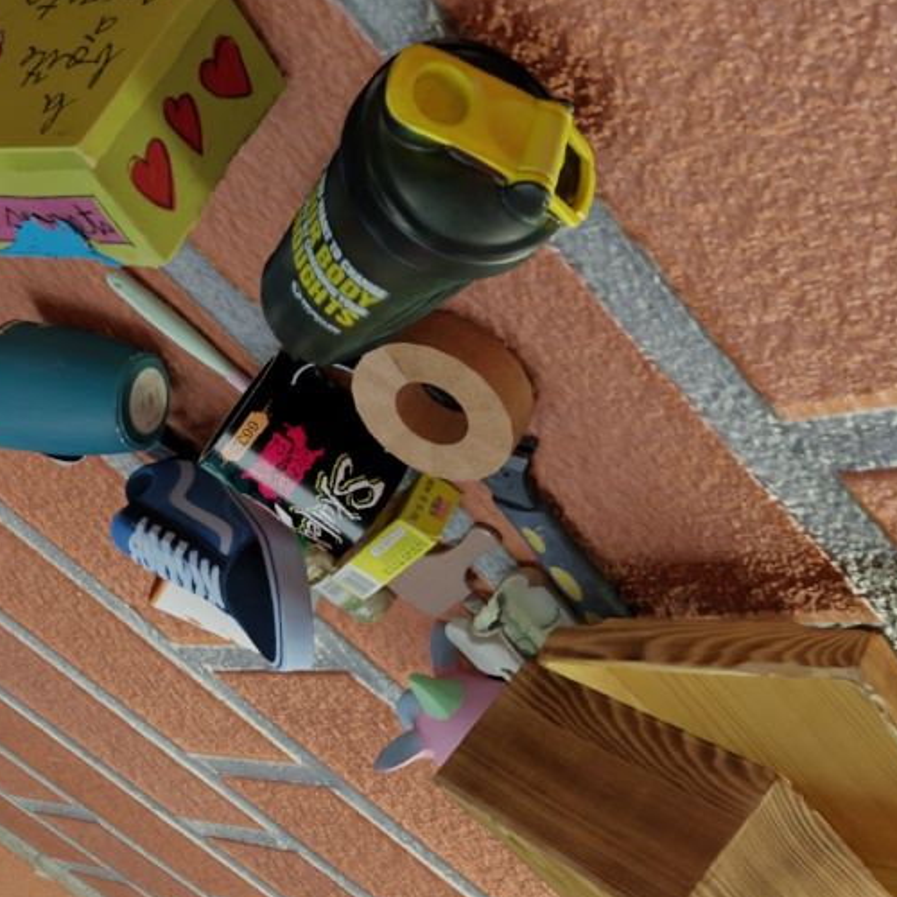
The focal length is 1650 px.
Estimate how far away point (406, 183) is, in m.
0.67
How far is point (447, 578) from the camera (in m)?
1.08
